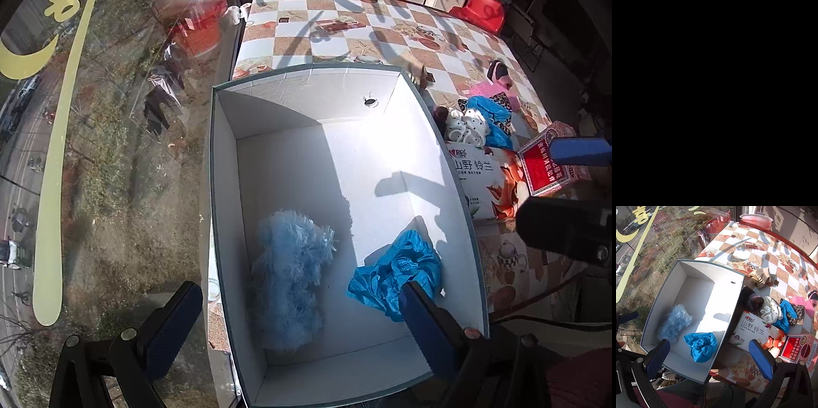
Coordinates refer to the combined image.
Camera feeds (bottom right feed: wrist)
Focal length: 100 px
| camera proximity the crumpled bright-blue cloth at column 702, row 346 vs the white box at column 692, row 374 | the white box |
| farther of the point at column 742, row 263 and the white printed pack at column 753, row 330 | the point at column 742, row 263 |
| which farther the point at column 783, row 264 vs the point at column 642, row 275 | the point at column 642, row 275 |
| the point at column 645, row 317 depth value | 107.8 cm |
| spatial distance the white printed pack at column 753, row 330 to the white box at column 692, row 374 | 18.8 cm |
